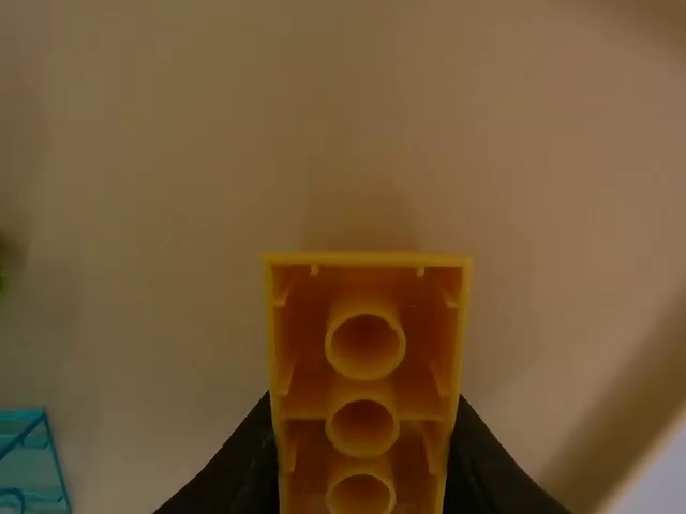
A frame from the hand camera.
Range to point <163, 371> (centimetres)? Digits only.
9.3
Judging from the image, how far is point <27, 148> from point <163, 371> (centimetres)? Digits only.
5.2
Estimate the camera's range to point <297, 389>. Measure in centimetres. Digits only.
7.4
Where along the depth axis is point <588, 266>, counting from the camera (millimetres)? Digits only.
84
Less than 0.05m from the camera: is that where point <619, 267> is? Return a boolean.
False
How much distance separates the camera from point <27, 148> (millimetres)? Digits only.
79
